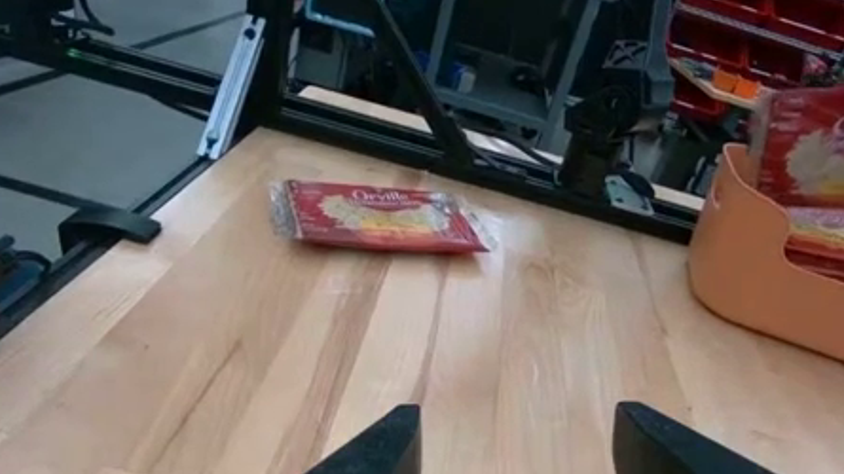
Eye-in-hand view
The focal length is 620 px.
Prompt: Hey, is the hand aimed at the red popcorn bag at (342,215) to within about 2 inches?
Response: No

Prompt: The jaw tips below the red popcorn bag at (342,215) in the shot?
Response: Yes

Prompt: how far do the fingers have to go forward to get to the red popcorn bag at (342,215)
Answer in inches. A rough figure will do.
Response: 16 inches

